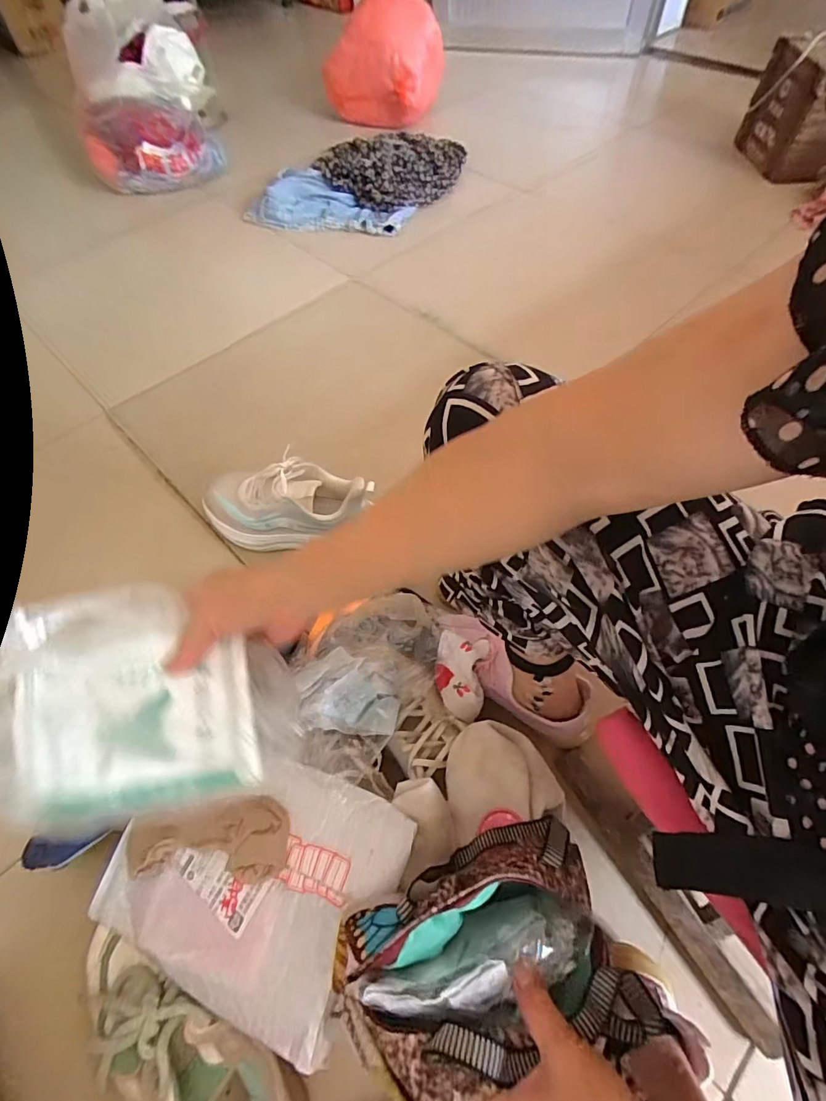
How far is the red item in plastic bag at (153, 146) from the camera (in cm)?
123.5
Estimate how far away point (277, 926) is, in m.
0.398
